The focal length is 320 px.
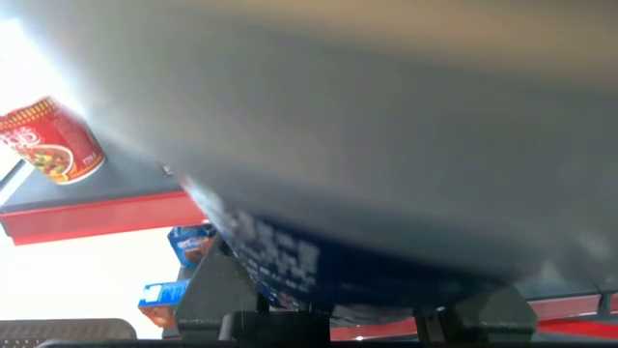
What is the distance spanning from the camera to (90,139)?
0.353 metres

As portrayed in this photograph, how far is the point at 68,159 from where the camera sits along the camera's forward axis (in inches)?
13.28

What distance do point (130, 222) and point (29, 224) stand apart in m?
0.109

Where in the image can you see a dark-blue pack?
(280, 261)

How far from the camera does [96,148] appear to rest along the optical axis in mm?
361

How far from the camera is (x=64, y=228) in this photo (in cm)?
34.6

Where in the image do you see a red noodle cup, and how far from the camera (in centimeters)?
[53,140], 31.8 centimeters

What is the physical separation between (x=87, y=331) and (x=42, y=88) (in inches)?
9.09

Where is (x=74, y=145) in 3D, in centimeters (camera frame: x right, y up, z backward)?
(-25.2, 3.6, -33.6)

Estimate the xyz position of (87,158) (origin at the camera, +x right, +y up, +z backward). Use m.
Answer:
(-0.250, 0.024, -0.351)

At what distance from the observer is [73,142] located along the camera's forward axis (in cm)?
33.4

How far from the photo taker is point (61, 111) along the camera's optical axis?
315mm

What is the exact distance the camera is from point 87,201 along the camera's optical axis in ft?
1.103

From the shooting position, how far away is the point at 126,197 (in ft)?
1.100

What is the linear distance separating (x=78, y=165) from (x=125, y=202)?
72 mm
